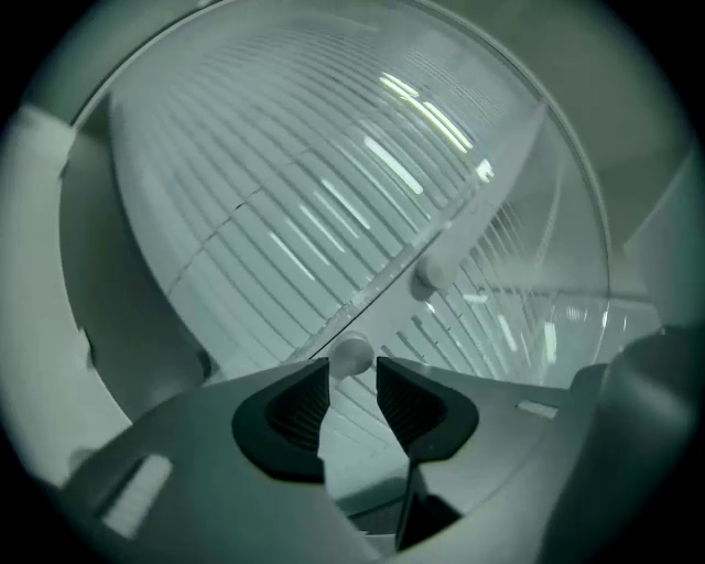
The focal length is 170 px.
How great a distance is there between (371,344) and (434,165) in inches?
8.54

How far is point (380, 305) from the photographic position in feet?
0.42

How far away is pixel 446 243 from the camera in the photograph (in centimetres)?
13.9

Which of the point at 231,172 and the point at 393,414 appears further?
the point at 231,172

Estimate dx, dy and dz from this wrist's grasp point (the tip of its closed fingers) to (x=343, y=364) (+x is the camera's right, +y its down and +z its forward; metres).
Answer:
(-0.014, 0.007, 0.001)

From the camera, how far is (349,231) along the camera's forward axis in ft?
0.52

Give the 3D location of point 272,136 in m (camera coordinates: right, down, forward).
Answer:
(-0.090, -0.163, 0.143)

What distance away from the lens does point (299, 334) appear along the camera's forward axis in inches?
6.00

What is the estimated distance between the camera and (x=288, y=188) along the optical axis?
0.15 metres

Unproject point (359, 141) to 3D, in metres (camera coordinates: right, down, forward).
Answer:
(0.009, -0.158, 0.158)

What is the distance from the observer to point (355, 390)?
0.15 meters

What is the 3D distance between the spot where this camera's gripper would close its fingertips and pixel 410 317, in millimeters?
52

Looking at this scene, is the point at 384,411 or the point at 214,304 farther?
the point at 214,304

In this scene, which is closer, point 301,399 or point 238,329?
point 301,399

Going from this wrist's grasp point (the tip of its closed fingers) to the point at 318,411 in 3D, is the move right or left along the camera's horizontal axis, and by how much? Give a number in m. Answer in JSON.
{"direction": "left", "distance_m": 0.027}

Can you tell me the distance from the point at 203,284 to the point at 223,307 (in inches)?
1.29

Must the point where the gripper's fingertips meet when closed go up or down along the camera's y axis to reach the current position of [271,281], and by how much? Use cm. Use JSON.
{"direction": "up", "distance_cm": 5.2}

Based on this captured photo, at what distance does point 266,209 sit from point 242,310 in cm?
10.0

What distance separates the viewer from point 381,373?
9.2 cm

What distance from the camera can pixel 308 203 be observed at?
15.1 centimetres

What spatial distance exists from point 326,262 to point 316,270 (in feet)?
0.04

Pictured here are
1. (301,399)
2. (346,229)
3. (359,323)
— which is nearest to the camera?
(301,399)

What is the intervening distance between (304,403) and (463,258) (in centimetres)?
16.9

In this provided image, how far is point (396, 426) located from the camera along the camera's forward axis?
6.8 cm

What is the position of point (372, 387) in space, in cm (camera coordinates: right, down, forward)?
(2.2, 11.2, 15.5)

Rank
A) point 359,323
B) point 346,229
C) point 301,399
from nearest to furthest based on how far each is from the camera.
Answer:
point 301,399 < point 359,323 < point 346,229

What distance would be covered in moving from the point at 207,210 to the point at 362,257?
0.560 feet
